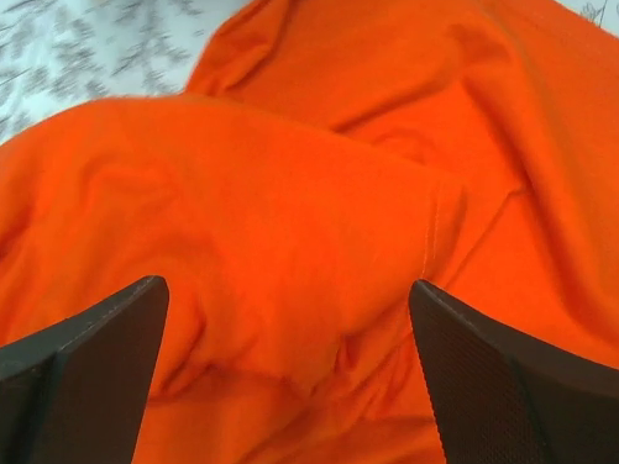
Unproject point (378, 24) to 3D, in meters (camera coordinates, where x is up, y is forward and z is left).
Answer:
(0.122, 0.285, -0.041)

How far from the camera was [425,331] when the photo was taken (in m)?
0.133

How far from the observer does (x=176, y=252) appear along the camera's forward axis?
0.241 metres

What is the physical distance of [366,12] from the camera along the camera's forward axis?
28.6 centimetres

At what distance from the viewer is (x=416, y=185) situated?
0.247 m

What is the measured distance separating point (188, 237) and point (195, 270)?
0.056 ft

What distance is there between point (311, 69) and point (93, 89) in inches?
5.14

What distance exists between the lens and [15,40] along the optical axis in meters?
0.284

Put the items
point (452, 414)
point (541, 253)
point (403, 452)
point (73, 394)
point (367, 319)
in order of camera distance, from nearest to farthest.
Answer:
point (73, 394)
point (452, 414)
point (367, 319)
point (403, 452)
point (541, 253)

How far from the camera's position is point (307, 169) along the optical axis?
9.84 inches

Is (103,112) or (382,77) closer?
(103,112)

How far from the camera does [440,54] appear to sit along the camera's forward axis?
28.2cm

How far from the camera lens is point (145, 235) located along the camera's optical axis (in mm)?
242

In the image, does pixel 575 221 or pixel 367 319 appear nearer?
pixel 367 319

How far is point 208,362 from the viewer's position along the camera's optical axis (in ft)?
0.778

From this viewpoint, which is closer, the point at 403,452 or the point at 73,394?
the point at 73,394

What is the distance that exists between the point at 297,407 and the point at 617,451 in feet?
0.609

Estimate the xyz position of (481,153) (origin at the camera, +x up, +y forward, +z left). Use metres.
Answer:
(0.044, 0.277, -0.097)

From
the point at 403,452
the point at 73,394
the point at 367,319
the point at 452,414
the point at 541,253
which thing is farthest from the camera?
the point at 541,253

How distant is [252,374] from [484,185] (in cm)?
16.3

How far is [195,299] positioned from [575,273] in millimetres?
196

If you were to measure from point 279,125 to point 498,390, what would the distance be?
7.70 inches

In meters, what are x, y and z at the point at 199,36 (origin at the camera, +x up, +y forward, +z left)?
(0.117, 0.286, 0.066)
